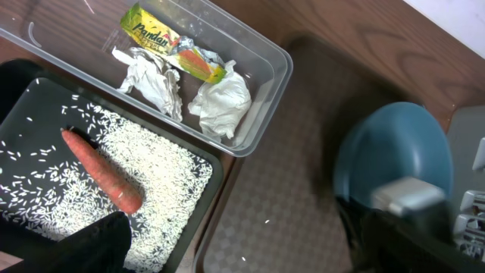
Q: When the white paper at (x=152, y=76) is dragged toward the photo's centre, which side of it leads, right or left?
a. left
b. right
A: b
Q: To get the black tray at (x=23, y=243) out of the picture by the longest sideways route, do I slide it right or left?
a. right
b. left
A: a
